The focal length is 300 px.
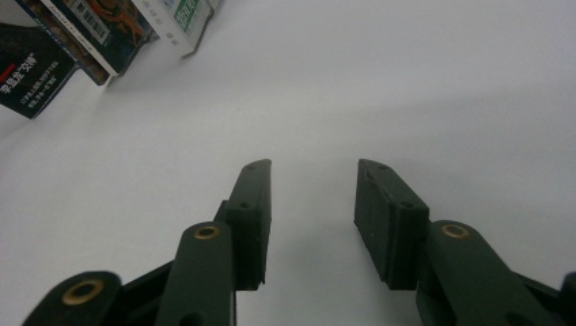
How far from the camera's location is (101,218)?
18.1cm

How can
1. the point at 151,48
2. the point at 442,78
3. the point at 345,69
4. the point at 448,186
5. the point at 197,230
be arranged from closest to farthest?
the point at 197,230, the point at 448,186, the point at 442,78, the point at 345,69, the point at 151,48

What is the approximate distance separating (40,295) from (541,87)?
0.865ft

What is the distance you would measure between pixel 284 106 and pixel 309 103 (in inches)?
0.58

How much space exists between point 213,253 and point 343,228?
0.064m

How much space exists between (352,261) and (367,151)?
1.83 inches

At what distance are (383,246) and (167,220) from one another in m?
0.120

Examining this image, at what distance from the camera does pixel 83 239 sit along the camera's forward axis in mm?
177

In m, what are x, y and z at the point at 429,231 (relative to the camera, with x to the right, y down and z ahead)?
(0.033, 0.016, 0.068)

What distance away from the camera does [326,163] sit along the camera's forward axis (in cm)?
13.2

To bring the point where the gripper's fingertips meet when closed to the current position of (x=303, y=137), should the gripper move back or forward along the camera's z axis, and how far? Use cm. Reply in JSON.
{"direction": "forward", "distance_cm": 3.3}

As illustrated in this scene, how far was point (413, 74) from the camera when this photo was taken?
0.137 m

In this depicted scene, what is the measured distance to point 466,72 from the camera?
125 mm

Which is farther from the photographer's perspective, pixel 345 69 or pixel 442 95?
pixel 345 69

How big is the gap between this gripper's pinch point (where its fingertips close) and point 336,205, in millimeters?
17

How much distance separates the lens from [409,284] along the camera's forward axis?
7.4cm

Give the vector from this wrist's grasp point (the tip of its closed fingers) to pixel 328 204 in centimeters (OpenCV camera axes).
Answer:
(0.8, 1.0, 1.0)

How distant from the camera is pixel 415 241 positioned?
7.0 centimetres

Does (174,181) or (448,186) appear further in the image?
(174,181)

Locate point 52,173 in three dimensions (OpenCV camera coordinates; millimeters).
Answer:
(-190, 8, 236)

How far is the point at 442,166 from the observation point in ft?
0.362

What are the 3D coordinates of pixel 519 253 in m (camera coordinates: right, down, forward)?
(0.070, 0.027, 0.088)

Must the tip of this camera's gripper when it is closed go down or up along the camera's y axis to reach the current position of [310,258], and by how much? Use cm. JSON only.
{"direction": "down", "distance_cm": 3.0}

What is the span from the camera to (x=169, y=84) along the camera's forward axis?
0.756 ft

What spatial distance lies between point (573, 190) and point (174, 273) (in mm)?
115

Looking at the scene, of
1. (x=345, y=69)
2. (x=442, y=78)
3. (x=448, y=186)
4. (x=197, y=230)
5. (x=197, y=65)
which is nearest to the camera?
(x=197, y=230)

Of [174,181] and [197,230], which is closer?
[197,230]
